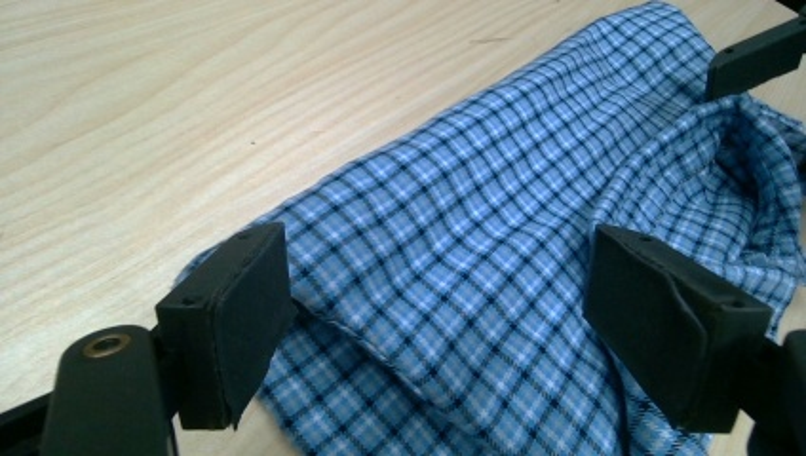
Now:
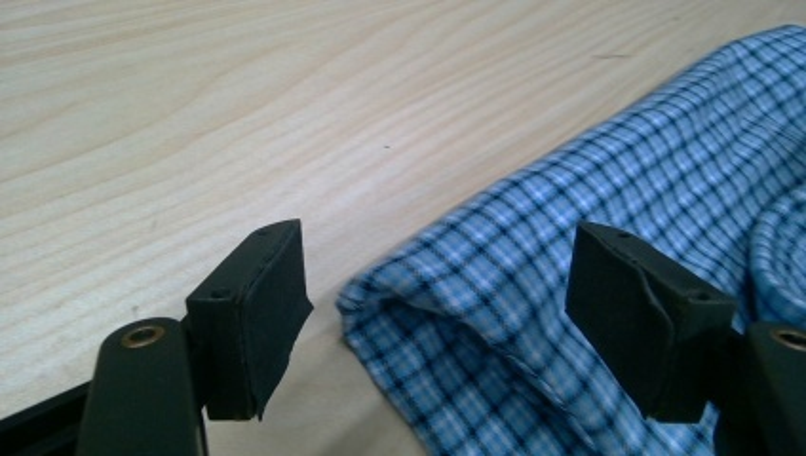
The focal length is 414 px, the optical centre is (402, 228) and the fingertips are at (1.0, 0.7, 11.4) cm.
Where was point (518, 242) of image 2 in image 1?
[349, 218]
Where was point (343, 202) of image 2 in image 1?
[204, 198]
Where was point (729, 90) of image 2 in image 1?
[589, 63]
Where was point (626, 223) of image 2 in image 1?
[472, 191]
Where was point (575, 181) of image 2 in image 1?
[418, 157]
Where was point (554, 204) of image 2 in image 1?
[396, 179]
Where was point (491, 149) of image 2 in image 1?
[359, 135]
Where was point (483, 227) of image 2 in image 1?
[316, 206]
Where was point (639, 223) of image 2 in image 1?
[487, 191]
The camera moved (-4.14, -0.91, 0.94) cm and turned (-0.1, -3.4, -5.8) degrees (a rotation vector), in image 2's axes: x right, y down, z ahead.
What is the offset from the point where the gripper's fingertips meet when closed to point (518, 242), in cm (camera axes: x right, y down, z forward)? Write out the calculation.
Match in image 1: (349, 218)
Lens distortion: small
Without the rotation = (349, 218) rotated by (0.1, 3.4, 5.8) degrees = (375, 213)
Shift in x = 375 − 518 = -143 px
Pixels from centre = 375 − 402 = -27 px
Depth = (focal length × move right − pixels from centre × move ahead) / shift = (414 × (-4.14) − (-27) × 0.94) / (-143) = (-1713.96 − (-25.38)) / (-143) = -1688.58 / (-143) = 11.8 cm
Right of the camera = (x − centre x) × depth / focal length = (518 − 402) × 11.8 / 414 = 3.3 cm
Down from the camera = (y − centre y) × depth / focal length = (242 − 228) × 11.8 / 414 = 0.4 cm
Offset = (right, down, depth) − fingertips = (3.3, 0.4, 11.8) − (1.0, 0.7, 11.4) = (2.3, -0.3, 0.4) cm
Is that point where the fingertips would close? maybe
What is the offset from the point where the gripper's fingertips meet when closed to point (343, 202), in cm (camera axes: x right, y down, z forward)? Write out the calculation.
Match in image 1: (204, 198)
Lens distortion: small
Without the rotation = (204, 198) rotated by (0.1, 3.4, 5.8) degrees = (237, 180)
Shift in x = 237 − 343 = -106 px
Pixels from centre = 237 − 402 = -165 px
Depth = (focal length × move right − pixels from centre × move ahead) / shift = (414 × (-4.14) − (-165) × 0.94) / (-106) = (-1713.96 − (-155.1)) / (-106) = -1558.86 / (-106) = 14.7 cm
Right of the camera = (x − centre x) × depth / focal length = (343 − 402) × 14.7 / 414 = -2.1 cm
Down from the camera = (y − centre y) × depth / focal length = (202 − 228) × 14.7 / 414 = -0.9 cm
Offset = (right, down, depth) − fingertips = (-2.1, -0.9, 14.7) − (1.0, 0.7, 11.4) = (-3.1, -1.6, 3.3) cm
Is that point where the fingertips would close? no
